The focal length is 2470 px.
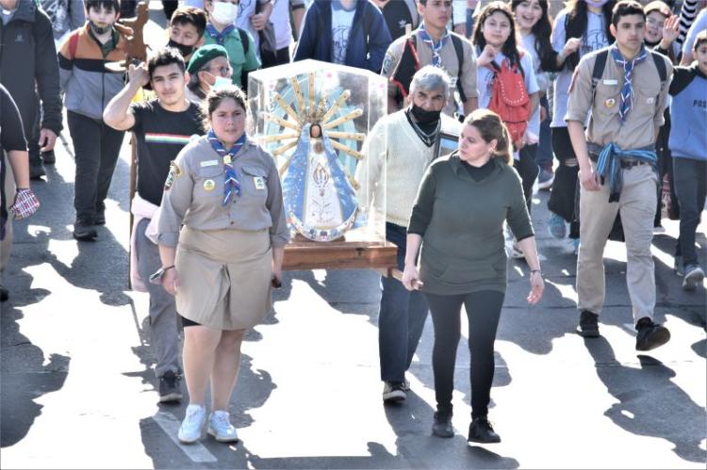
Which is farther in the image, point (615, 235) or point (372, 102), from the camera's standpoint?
point (615, 235)

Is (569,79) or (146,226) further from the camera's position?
(569,79)

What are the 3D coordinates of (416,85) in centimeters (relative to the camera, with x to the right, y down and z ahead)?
(36, -86, 1418)

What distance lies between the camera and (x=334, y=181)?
45.9 ft

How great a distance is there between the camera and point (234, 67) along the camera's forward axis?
59.7ft

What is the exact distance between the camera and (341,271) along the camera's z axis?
1923cm

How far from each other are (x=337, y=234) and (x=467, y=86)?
3710mm

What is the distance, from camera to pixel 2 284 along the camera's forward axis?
1782cm

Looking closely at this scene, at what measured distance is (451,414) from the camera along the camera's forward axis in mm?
13573

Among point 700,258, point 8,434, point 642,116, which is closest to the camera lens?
point 8,434

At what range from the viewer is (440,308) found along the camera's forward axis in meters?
13.4

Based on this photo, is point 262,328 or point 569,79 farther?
point 569,79

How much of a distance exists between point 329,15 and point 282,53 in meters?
4.35

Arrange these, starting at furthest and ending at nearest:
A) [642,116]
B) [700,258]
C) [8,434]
[700,258] → [642,116] → [8,434]

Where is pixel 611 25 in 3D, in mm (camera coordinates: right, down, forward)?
(1758, -1427, 16870)

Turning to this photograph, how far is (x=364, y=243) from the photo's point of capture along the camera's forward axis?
1384cm

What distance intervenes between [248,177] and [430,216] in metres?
1.09

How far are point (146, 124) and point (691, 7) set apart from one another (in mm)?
9790

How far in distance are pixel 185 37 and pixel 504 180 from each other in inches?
154

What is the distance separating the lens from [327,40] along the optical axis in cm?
1833

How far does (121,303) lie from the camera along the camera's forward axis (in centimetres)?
1732

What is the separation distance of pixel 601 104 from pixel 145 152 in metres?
3.70

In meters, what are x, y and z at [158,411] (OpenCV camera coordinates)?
(-1.09, 0.99, 13.91)
